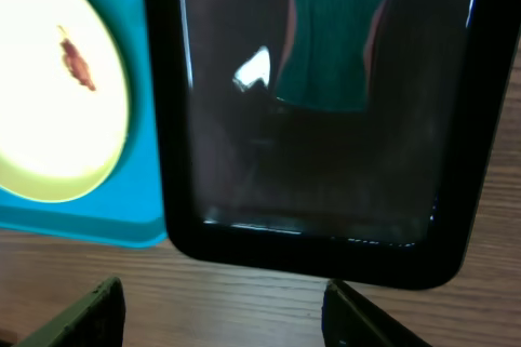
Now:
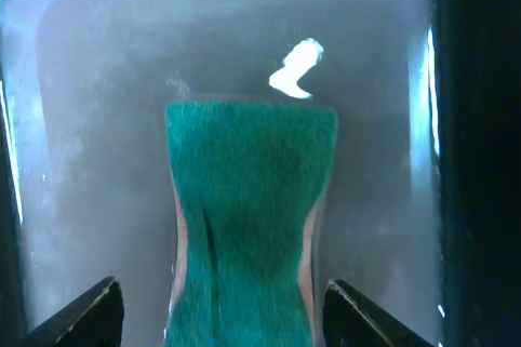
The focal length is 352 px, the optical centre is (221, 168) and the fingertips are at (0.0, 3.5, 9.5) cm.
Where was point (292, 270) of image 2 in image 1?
[361, 44]
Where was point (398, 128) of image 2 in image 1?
out of view
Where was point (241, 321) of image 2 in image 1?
[326, 69]
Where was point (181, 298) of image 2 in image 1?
[289, 58]
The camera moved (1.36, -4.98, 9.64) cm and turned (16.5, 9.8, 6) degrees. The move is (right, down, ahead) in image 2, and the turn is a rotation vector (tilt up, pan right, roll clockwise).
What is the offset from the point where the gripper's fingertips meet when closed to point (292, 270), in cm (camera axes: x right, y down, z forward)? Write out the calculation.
Same point in image 1: (361, 44)
Lens distortion: small
Corrected for the turn = (361, 44) rotated by (-16.5, -9.8, -6) degrees = (282, 144)
Disparity in y = 144 - 270 = -126 px
Pixels from centre = 144 - 168 = -24 px
Depth = (focal length * move down - pixels from centre * move ahead) / disparity = (352 * (-4.98) - (-24) * 9.64) / (-126) = (-1752.96 - (-231.36)) / (-126) = -1521.6 / (-126) = 12.1 cm
Right of the camera = (x - centre x) * depth / focal length = (292 - 221) * 12.1 / 352 = 2.4 cm
Down from the camera = (y - centre y) * depth / focal length = (270 - 168) * 12.1 / 352 = 3.5 cm
Offset = (right, down, depth) - fingertips = (2.4, 3.5, 12.1) - (0.0, 3.5, 9.5) = (2.4, 0.0, 2.6) cm
Between the fingers? no
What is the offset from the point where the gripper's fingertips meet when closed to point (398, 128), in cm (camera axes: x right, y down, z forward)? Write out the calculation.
Same point in image 1: out of view, so can't triangulate
Depth ≈ 13.3 cm
Right of the camera = (x - centre x) * depth / focal length = (398 - 221) * 13.3 / 352 = 6.7 cm
Down from the camera = (y - centre y) * depth / focal length = (128 - 168) * 13.3 / 352 = -1.5 cm
Offset = (right, down, depth) - fingertips = (6.7, -1.5, 13.3) - (0.0, 3.5, 9.5) = (6.7, -5.0, 3.8) cm
Between the fingers? no
